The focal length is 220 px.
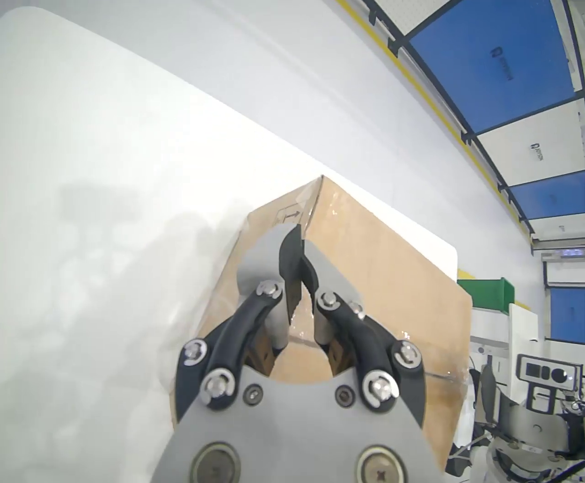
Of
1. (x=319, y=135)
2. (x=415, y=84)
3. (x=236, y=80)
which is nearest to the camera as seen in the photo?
(x=236, y=80)

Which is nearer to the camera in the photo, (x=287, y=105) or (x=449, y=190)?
(x=287, y=105)

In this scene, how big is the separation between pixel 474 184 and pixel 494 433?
3.171 m

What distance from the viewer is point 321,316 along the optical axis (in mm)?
83

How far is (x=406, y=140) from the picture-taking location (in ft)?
5.855

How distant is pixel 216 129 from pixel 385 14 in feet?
7.612

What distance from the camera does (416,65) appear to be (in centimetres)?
198.5

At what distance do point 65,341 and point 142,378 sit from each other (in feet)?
0.270

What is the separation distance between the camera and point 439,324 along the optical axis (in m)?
0.244

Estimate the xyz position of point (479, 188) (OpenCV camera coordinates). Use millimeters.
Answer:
(2270, -669, 2646)

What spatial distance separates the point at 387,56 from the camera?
5.763ft

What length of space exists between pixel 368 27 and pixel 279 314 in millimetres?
2413

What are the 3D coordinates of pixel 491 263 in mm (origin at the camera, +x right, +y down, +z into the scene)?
(2509, 292, 2727)

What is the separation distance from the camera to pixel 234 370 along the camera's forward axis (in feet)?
0.204

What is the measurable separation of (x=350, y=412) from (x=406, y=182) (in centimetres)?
194.2

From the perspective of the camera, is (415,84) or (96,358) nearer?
(96,358)

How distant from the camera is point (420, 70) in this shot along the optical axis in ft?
6.649

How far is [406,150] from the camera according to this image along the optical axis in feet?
5.839

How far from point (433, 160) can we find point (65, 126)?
2451mm

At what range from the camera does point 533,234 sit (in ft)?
13.103

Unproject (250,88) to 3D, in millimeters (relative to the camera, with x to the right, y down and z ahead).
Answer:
(-233, -744, 1032)

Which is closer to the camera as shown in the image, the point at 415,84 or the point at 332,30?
the point at 332,30

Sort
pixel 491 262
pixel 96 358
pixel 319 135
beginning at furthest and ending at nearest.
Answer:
pixel 491 262
pixel 319 135
pixel 96 358
